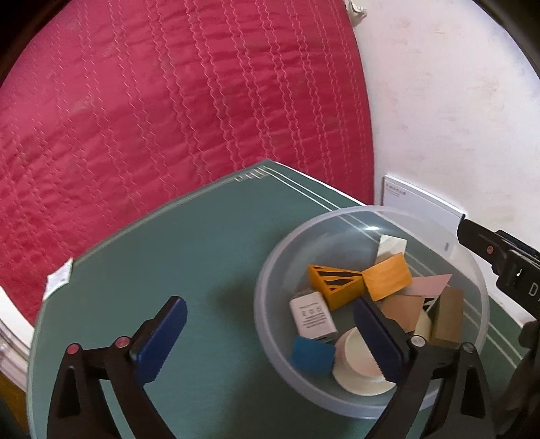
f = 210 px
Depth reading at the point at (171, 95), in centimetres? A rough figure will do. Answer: 38 cm
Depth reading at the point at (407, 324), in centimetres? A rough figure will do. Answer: 13 cm
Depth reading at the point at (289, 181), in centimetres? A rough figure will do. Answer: 41 cm
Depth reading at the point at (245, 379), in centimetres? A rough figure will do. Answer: 15 cm
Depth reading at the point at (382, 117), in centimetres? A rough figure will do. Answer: 64 cm
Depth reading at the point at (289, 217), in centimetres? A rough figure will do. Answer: 32 cm
